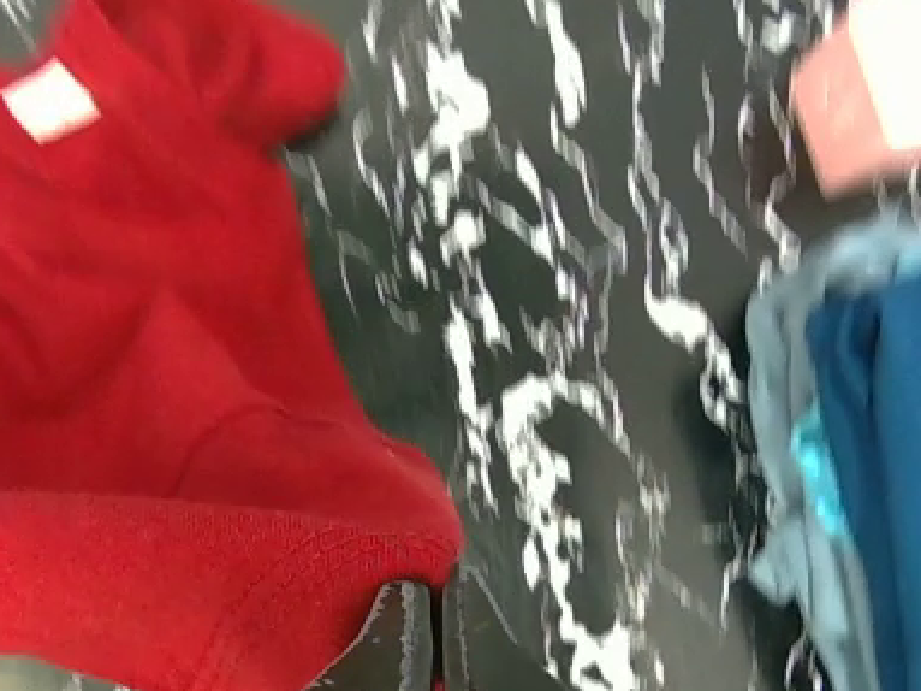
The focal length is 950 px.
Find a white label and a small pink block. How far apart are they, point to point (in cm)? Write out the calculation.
White label: pixel (51, 107), depth ≈ 35.5 cm
Small pink block: pixel (898, 95), depth ≈ 38.1 cm
Offset in the image plane ≈ 33.4 cm
Depth offset = 38.1 − 35.5 = 2.6 cm
Straight-line distance = √(offset in the image plane² + depth offset²) = √(33.4² + 2.6²) = 33.5 cm
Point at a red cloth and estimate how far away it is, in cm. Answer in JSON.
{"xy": [10, 391], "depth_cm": 33.9}
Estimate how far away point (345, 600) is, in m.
0.142
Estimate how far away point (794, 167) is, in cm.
43.6
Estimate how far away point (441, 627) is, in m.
0.117
